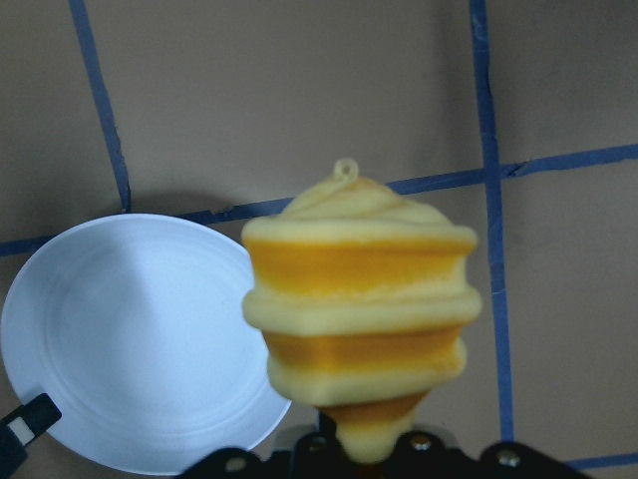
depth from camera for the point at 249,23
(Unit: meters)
~0.288 meters.
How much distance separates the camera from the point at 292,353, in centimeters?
~11.2 centimeters.
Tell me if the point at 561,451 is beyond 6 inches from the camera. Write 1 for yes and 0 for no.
1
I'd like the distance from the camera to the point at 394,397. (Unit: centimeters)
~12.1 centimeters.
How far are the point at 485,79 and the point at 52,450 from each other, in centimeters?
~43.5 centimeters.
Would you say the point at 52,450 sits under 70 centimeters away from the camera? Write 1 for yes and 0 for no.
1
